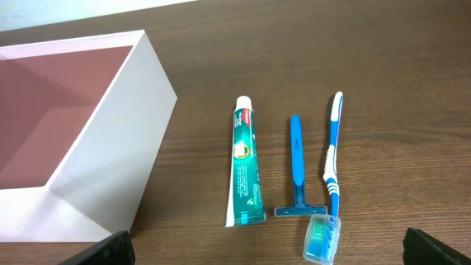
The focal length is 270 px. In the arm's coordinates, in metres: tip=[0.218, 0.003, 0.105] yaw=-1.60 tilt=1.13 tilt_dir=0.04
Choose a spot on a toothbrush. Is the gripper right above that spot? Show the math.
Toothbrush: at (331, 166)
Spot straight below the gripper: below the picture
Error right in the picture: about 0.048 m
Error up in the picture: about 0.107 m
Picture right, in the arm's axes = (cos(yaw), sin(yaw)) = (cos(-1.60), sin(-1.60)) = (-0.029, -1.000)
Picture up, in the arm's axes = (-sin(yaw), cos(yaw)) = (1.000, -0.029)
Move = error right * picture right + error up * picture up = 0.048 * (-0.029, -1.000) + 0.107 * (1.000, -0.029) = (0.106, -0.051) m
Target = tip + move = (0.218, 0.003) + (0.106, -0.051) = (0.324, -0.048) m
Distance to move = sqrt(0.106^2 + (-0.051)^2) = 0.118 m
Lined up (within 0.02 m)? 0.118 >= 0.02, so no
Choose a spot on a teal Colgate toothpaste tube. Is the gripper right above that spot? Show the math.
Teal Colgate toothpaste tube: at (246, 213)
Spot straight below the gripper: below the picture
Error right in the picture: about -0.028 m
Error up in the picture: about 0.066 m
Picture right, in the arm's axes = (cos(yaw), sin(yaw)) = (cos(-1.60), sin(-1.60)) = (-0.029, -1.000)
Picture up, in the arm's axes = (-sin(yaw), cos(yaw)) = (1.000, -0.029)
Move = error right * picture right + error up * picture up = -0.028 * (-0.029, -1.000) + 0.066 * (1.000, -0.029) = (0.067, 0.026) m
Target = tip + move = (0.218, 0.003) + (0.067, 0.026) = (0.285, 0.029) m
Distance to move = sqrt(0.067^2 + 0.026^2) = 0.072 m
Lined up (within 0.02 m)? 0.072 >= 0.02, so no
